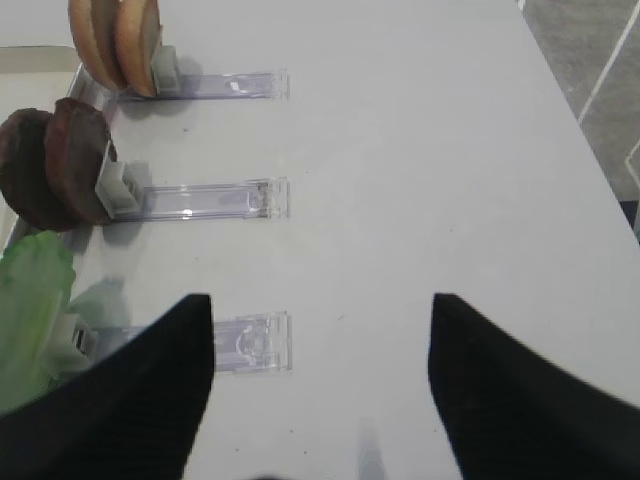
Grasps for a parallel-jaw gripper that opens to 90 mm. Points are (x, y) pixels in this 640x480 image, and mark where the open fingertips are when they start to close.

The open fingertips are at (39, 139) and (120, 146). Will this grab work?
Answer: Yes

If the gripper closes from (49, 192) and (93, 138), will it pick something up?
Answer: No

